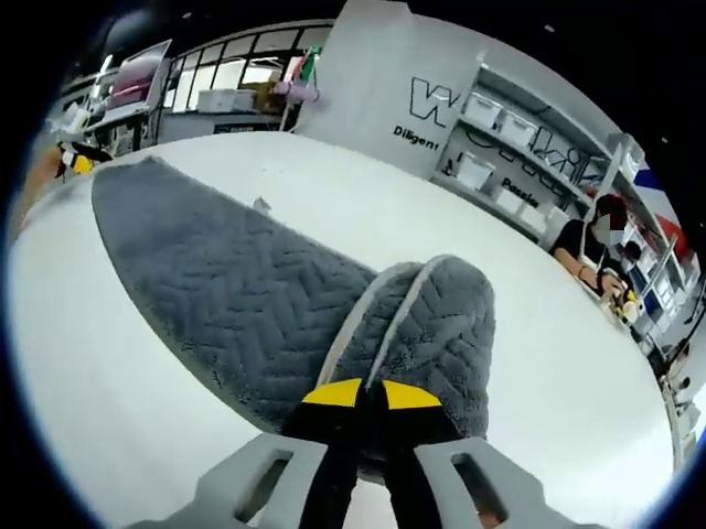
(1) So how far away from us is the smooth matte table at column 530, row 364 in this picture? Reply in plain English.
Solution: From the viewpoint of this photo, the smooth matte table at column 530, row 364 is 20.2 cm away.
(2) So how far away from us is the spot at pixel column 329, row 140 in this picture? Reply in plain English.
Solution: From the viewpoint of this photo, the spot at pixel column 329, row 140 is 238.5 cm away.
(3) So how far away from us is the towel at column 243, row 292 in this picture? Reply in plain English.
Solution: From the viewpoint of this photo, the towel at column 243, row 292 is 14.8 cm away.
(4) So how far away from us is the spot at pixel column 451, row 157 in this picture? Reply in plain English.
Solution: From the viewpoint of this photo, the spot at pixel column 451, row 157 is 214.1 cm away.
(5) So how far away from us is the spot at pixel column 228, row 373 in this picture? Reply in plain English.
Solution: From the viewpoint of this photo, the spot at pixel column 228, row 373 is 10.6 cm away.
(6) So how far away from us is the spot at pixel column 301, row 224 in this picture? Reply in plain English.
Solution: From the viewpoint of this photo, the spot at pixel column 301, row 224 is 27.2 cm away.
